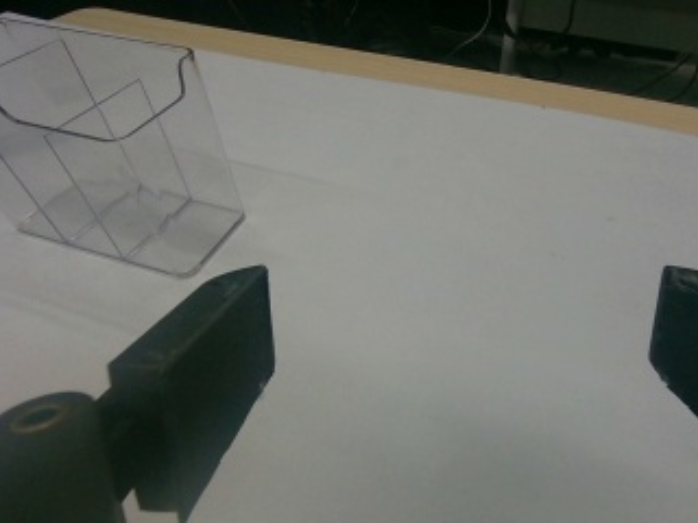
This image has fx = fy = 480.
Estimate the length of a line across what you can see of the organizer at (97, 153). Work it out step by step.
Actual size ≈ 11.5 cm
Edges: (76, 244), (117, 37)
Size in pixels = sqrt((117 - 76)^2 + (244 - 37)^2) = 211 px
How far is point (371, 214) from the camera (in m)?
0.290
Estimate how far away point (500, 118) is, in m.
0.365
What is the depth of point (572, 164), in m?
0.325
